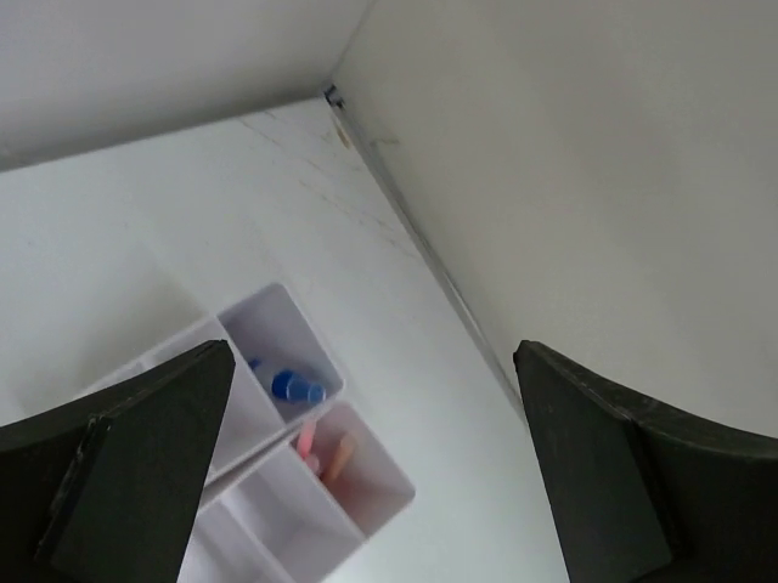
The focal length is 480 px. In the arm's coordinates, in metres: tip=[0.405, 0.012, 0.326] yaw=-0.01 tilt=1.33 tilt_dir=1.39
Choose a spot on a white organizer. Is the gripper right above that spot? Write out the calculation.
White organizer: at (271, 525)
Where the gripper would land: (174, 439)
Error right in the image ≈ 0.085 m
Error up in the image ≈ -0.066 m
Image right, in the arm's axes = (cos(yaw), sin(yaw)) = (cos(-0.01), sin(-0.01)) = (1.000, -0.010)
Image up, in the arm's axes = (-sin(yaw), cos(yaw)) = (0.010, 1.000)
Move = error right · image right + error up · image up = 0.085 · (1.000, -0.010) + (-0.066) · (0.010, 1.000) = (0.084, -0.067) m
Goal = tip + move = (0.405, 0.012) + (0.084, -0.067) = (0.489, -0.055) m
Distance to move = √(0.084² + (-0.067)²) = 0.107 m
Lined up (within 0.02 m)? 0.107 ≥ 0.02, so no
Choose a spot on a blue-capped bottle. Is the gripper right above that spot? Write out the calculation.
Blue-capped bottle: at (287, 385)
Where the gripper would land: (174, 439)
Error right in the image ≈ 0.053 m
Error up in the image ≈ 0.033 m
Image right, in the arm's axes = (cos(yaw), sin(yaw)) = (cos(-0.01), sin(-0.01)) = (1.000, -0.010)
Image up, in the arm's axes = (-sin(yaw), cos(yaw)) = (0.010, 1.000)
Move = error right · image right + error up · image up = 0.053 · (1.000, -0.010) + 0.033 · (0.010, 1.000) = (0.053, 0.032) m
Goal = tip + move = (0.405, 0.012) + (0.053, 0.032) = (0.458, 0.044) m
Distance to move = √(0.053² + 0.032²) = 0.062 m
Lined up (within 0.02 m)? 0.062 ≥ 0.02, so no
